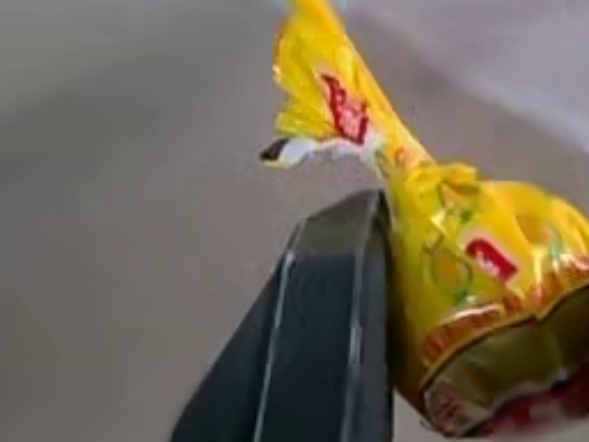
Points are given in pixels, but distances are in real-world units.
Please compute the straight-line distance between point (x=473, y=273) and point (x=383, y=379).
About 0.6 inches
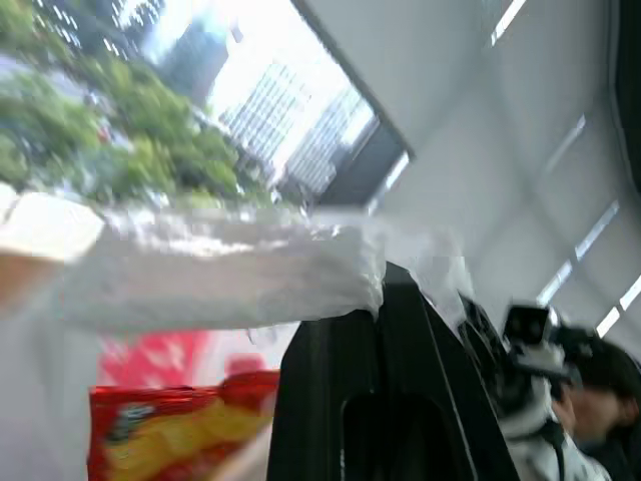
Please compute the straight-line distance between point (x=411, y=299) and point (x=55, y=147).
About 40.0 inches
